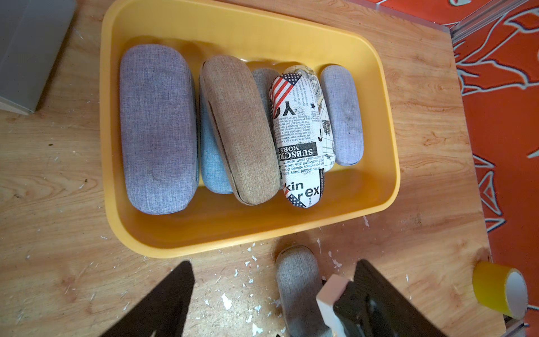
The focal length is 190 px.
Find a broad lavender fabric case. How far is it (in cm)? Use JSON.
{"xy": [158, 110], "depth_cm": 18.4}
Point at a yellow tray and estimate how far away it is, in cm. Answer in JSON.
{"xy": [206, 28], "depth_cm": 23.0}
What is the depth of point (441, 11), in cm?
48.2
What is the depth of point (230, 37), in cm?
24.6
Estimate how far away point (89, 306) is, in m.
0.200
